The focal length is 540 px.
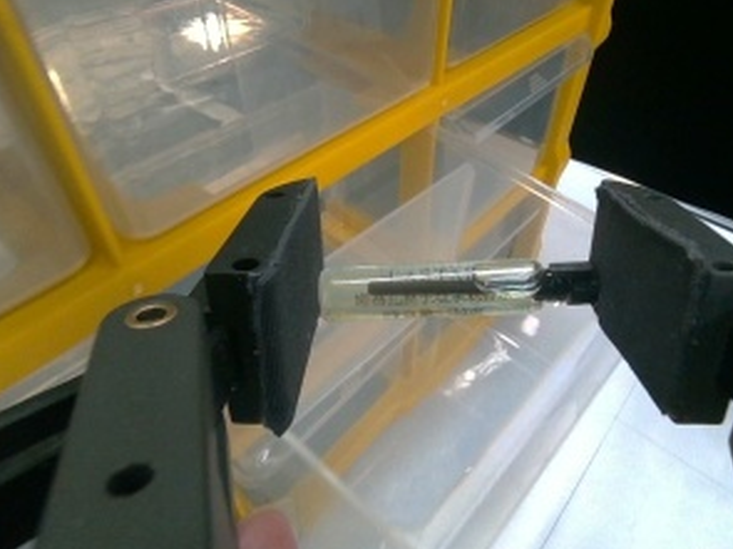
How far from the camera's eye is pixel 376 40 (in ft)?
0.54

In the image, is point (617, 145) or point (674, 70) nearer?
point (674, 70)

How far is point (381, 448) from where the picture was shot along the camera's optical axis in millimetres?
325

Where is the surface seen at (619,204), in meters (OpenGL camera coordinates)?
(0.045, 0.012, -0.092)

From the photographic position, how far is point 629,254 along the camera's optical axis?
0.289 feet

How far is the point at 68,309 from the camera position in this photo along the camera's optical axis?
0.12 m

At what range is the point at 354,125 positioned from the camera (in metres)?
0.17

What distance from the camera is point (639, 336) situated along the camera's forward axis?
0.09m

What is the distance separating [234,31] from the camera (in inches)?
5.06

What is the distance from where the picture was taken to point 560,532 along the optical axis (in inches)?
11.44

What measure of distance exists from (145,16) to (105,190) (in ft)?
0.12

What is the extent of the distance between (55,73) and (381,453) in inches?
10.66

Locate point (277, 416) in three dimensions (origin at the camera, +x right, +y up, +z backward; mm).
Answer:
(-14, -22, -87)

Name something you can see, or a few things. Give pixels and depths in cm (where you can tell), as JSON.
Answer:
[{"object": "small clear glass vial", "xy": [431, 289]}, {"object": "open drawer", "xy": [480, 428], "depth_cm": 33.4}]

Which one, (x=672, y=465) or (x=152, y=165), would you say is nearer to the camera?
(x=152, y=165)

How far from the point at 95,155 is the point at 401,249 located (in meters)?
0.10

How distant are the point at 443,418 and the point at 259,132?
24.3cm

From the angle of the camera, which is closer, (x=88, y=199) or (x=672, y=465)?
(x=88, y=199)
